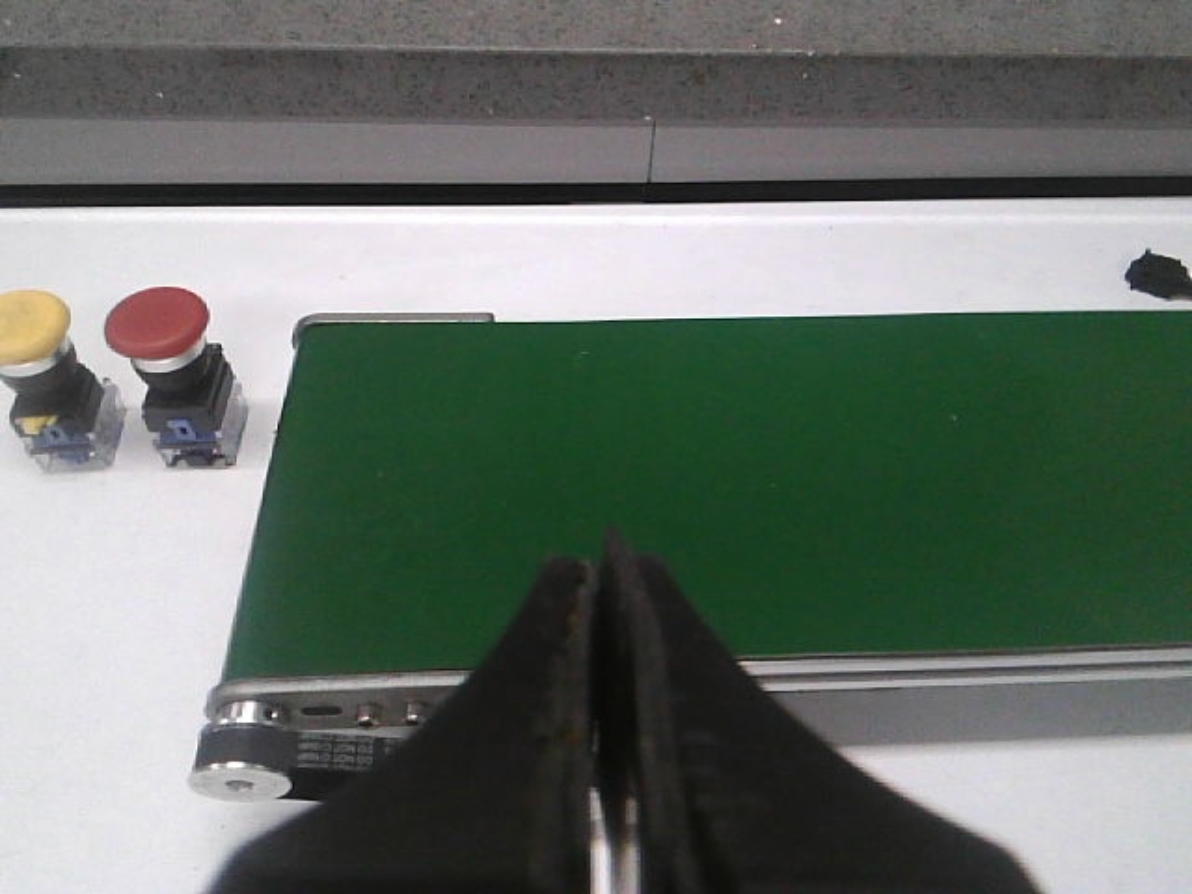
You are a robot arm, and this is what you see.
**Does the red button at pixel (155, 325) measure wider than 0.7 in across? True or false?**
True.

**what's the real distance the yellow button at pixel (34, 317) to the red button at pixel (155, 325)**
Around 1.8 in.

